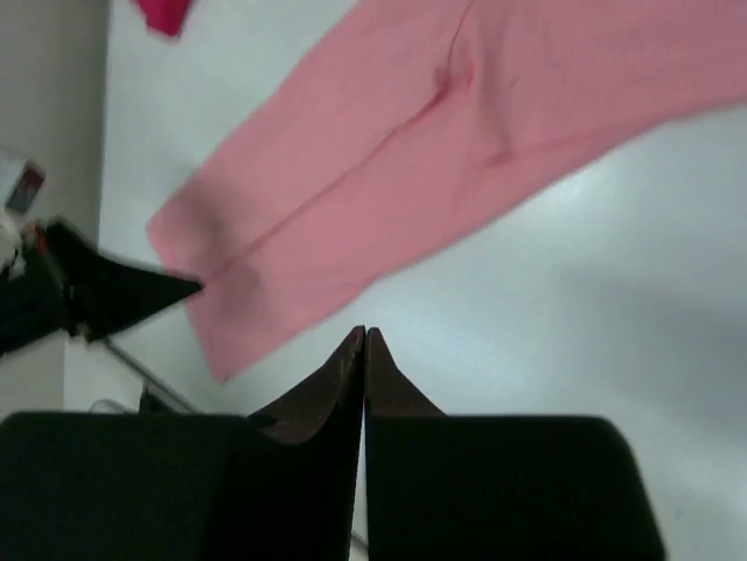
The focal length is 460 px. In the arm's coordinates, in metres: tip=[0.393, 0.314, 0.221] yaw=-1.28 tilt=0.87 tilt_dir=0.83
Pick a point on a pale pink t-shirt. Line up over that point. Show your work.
Pale pink t-shirt: pixel (397, 164)
Where the gripper would land: (528, 266)
Error right in the picture ≈ -0.103 m
Error up in the picture ≈ 0.074 m
Picture right, in the arm's axes = (cos(yaw), sin(yaw)) = (cos(-1.28), sin(-1.28)) = (0.287, -0.958)
Picture up, in the arm's axes = (-sin(yaw), cos(yaw)) = (0.958, 0.287)
Move = error right × picture right + error up × picture up = -0.103 × (0.287, -0.958) + 0.074 × (0.958, 0.287) = (0.041, 0.120) m
Target = tip + move = (0.393, 0.314) + (0.041, 0.120) = (0.434, 0.434) m
Distance to move = √(0.041² + 0.120²) = 0.127 m
Lined up before the move (within 0.02 m)? 0.127 ≥ 0.02, so no
